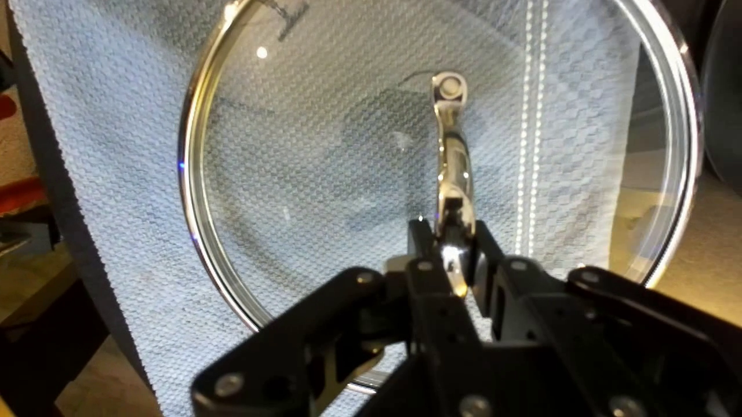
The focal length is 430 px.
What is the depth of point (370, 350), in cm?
12.2
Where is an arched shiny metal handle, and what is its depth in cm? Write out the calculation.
Position in the image: (454, 200)
Edges: (437, 184), (472, 183)
Size in pixels = sqrt((472 - 437)^2 + (184 - 183)^2) = 35 px
Real size: about 1.3 cm
Depth = focal length * real size / size in pixels = 430 * 1.3 / 35 = 16.0 cm
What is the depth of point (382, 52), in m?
0.242
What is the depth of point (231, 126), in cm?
25.2
